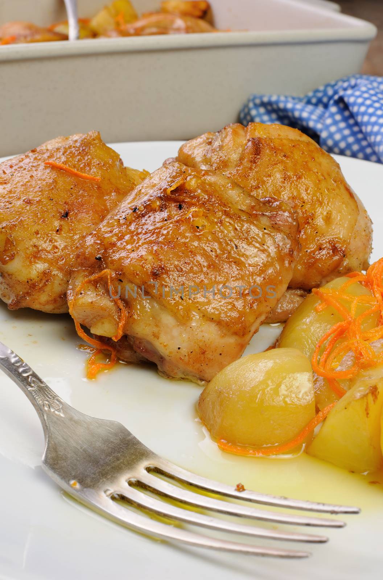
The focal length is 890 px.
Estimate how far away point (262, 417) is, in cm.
29.4
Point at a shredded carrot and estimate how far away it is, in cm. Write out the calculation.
Position in the image: (277, 448)
Edge pixels: (223, 450), (335, 404)
Size in the image = √((335 - 223)² + (450 - 404)²) = 121 px
Actual size ≈ 4.1 cm
Depth = focal length × actual size / size in the image = 890 × 4.1 / 121 = 30.2 cm
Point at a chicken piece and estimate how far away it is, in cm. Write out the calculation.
Position in the image: (184, 270)
Edge pixels: (83, 324), (291, 211)
Size in the image = √((291 - 83)² + (324 - 211)²) = 237 px
Actual size ≈ 8.4 cm
Depth = focal length × actual size / size in the image = 890 × 8.4 / 237 = 31.5 cm
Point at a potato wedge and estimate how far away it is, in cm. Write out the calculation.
Position in the image: (260, 398)
Edge pixels: (204, 422), (312, 377)
Size in the image = √((312 - 204)² + (422 - 377)²) = 117 px
Actual size ≈ 3.9 cm
Depth = focal length × actual size / size in the image = 890 × 3.9 / 117 = 29.7 cm
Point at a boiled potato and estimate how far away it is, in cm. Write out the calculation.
Position in the image: (316, 327)
Edge pixels: (318, 407), (336, 279)
Size in the image = √((336 - 318)² + (407 - 279)²) = 129 px
Actual size ≈ 4.9 cm
Depth = focal length × actual size / size in the image = 890 × 4.9 / 129 = 33.8 cm
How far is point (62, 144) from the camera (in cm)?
37.9
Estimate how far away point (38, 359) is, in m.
0.334
